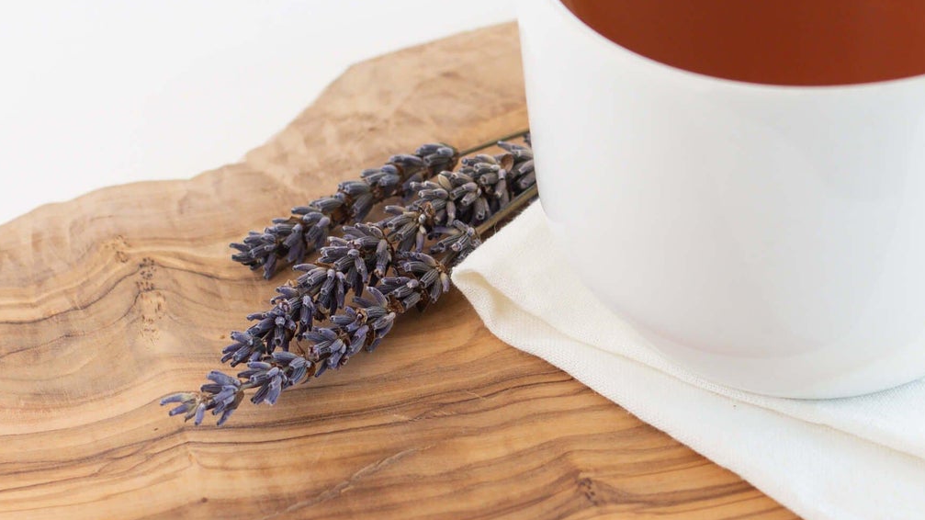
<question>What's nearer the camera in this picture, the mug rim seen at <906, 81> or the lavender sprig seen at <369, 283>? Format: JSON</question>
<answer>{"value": "mug rim"}</answer>
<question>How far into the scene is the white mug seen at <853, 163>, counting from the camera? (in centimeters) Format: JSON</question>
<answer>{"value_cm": 31.8}</answer>
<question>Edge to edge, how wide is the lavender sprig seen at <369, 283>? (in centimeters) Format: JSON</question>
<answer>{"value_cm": 1.7}</answer>
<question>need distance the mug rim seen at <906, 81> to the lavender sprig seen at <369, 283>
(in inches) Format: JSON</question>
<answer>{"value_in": 4.5}</answer>
